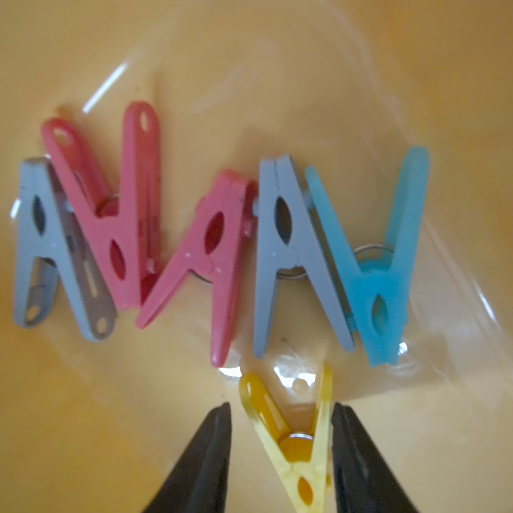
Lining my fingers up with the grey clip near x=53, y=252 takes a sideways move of 75 mm left.
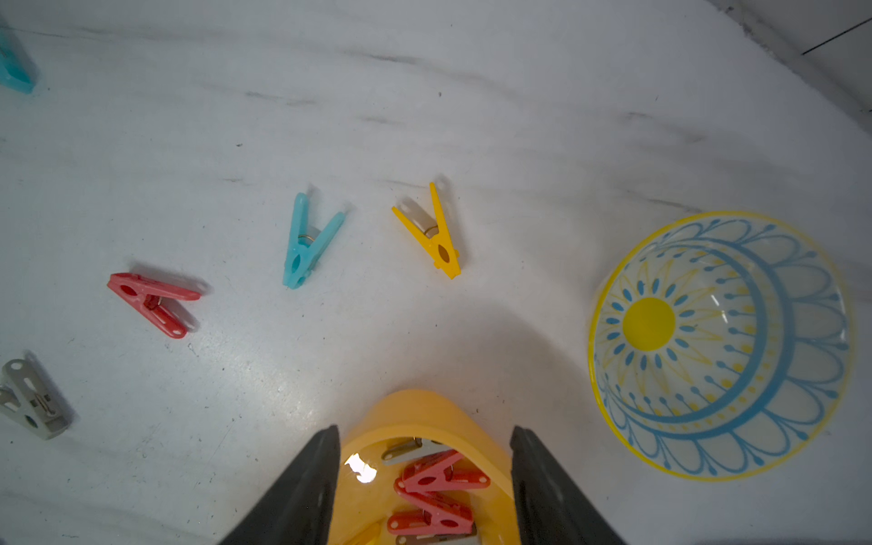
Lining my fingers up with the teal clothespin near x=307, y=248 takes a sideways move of 77 mm left.
